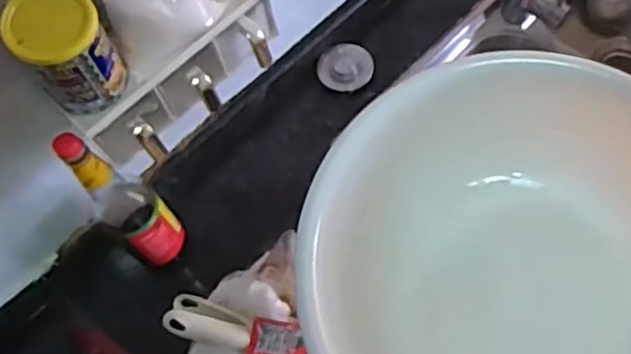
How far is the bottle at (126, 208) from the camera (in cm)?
76.5
